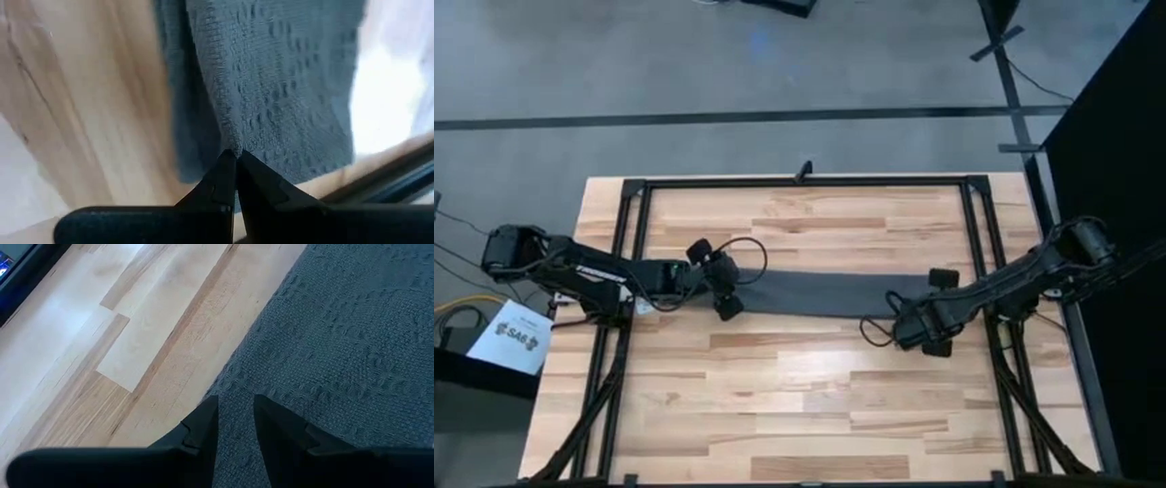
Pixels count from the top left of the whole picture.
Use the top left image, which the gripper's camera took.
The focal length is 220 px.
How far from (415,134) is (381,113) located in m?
0.088

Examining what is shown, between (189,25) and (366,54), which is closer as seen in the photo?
(189,25)

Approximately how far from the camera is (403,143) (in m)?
0.237

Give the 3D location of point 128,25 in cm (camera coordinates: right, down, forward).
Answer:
(-3.5, -4.0, 8.9)

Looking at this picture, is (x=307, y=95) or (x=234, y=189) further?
(x=307, y=95)

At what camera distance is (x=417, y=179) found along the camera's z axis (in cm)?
27.0

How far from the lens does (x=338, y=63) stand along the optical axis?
0.487 feet

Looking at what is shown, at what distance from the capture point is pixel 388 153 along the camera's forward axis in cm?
23.2

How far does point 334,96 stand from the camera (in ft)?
0.525

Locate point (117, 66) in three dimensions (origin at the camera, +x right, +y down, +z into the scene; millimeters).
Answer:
(-42, -24, 94)

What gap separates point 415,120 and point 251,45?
0.218 metres

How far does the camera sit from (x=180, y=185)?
5.39 inches

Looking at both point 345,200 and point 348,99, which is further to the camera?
point 345,200

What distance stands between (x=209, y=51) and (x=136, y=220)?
89 mm

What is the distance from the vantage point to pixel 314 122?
0.529ft

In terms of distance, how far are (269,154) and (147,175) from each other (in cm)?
8.2

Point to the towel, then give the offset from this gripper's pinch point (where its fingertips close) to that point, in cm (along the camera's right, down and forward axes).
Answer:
(271,81), offset (2.3, -4.4, 2.3)

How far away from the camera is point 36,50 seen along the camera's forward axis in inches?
3.18
